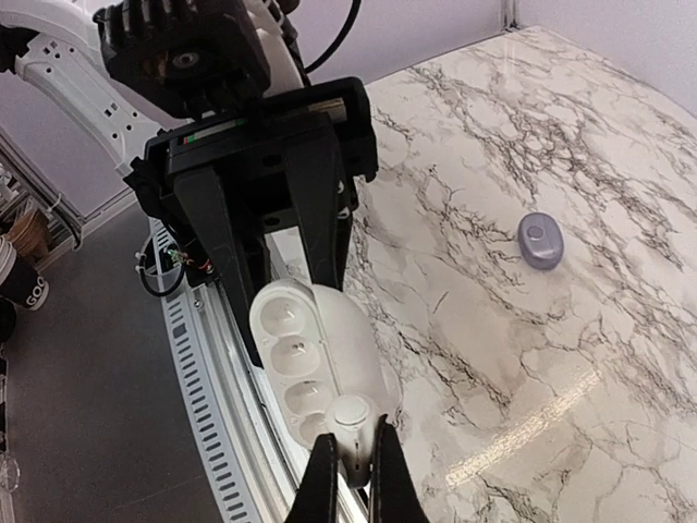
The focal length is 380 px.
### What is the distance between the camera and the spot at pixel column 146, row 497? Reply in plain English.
From the viewpoint of this photo, the spot at pixel column 146, row 497 is 0.308m away.

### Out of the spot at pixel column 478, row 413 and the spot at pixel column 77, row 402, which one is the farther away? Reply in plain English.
Of the spot at pixel column 478, row 413 and the spot at pixel column 77, row 402, the more distant from the viewpoint is the spot at pixel column 77, row 402.

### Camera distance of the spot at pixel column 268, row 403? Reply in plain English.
The scene depth at the spot at pixel column 268, row 403 is 0.344m.

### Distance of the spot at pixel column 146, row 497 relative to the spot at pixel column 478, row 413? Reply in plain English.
Between the spot at pixel column 478, row 413 and the spot at pixel column 146, row 497, the distance is 0.348m.

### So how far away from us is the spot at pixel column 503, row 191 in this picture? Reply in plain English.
The scene depth at the spot at pixel column 503, row 191 is 0.416m.

